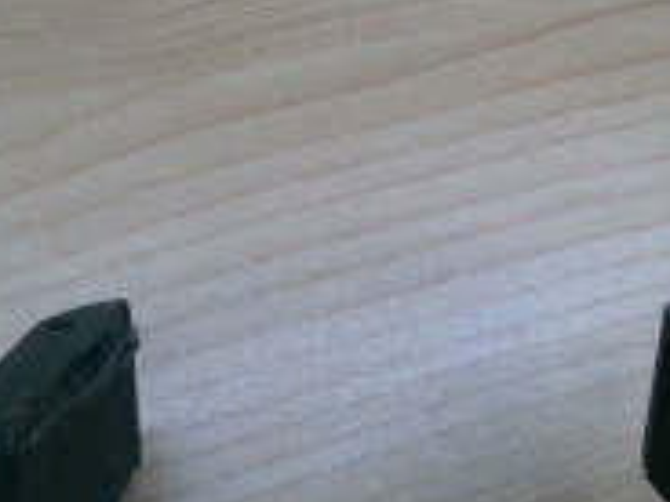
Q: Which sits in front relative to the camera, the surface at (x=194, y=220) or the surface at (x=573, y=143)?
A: the surface at (x=194, y=220)
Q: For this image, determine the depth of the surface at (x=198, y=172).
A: 13.5 centimetres
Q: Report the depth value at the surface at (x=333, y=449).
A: 11.1 centimetres
